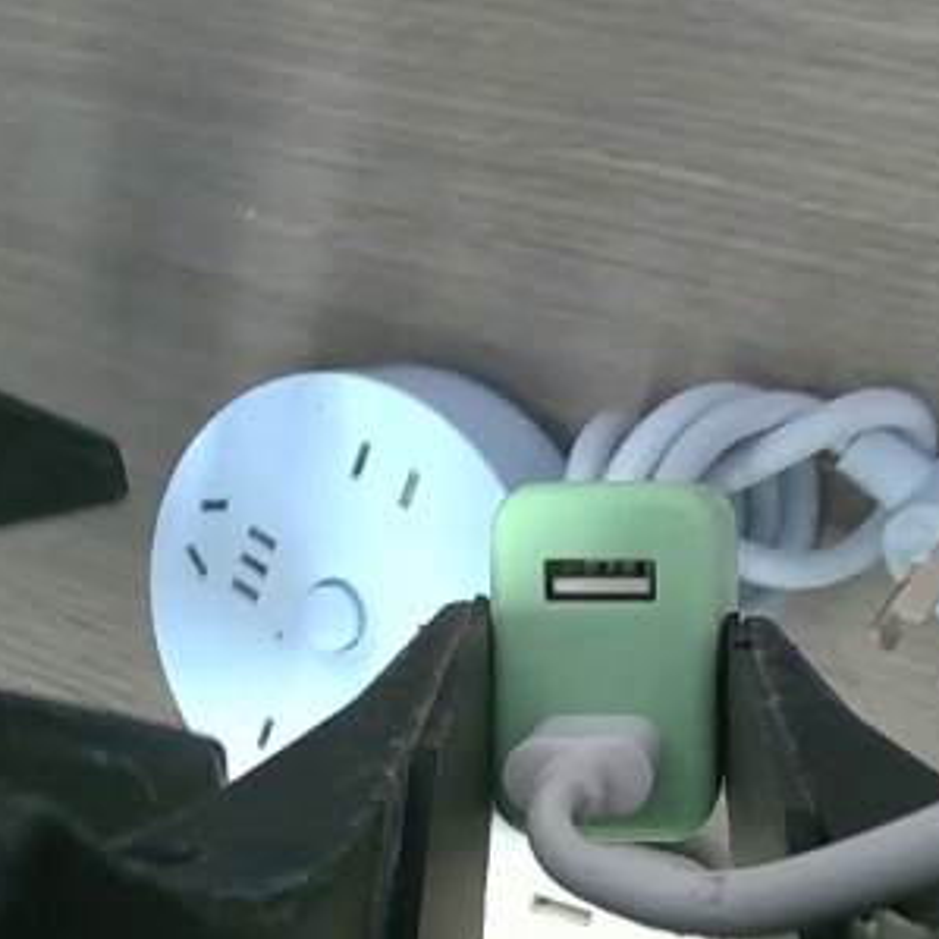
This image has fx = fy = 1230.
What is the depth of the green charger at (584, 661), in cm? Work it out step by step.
Real size ≈ 2.4 cm
Endpoints: (494, 661), (717, 661)
Apparent size = 717 - 494 = 223 px
Depth = focal length * real size / apparent size = 1230 * 2.4 / 223 = 13.2 cm
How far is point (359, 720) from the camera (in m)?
0.11
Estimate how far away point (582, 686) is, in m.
0.13
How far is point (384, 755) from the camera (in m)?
0.10
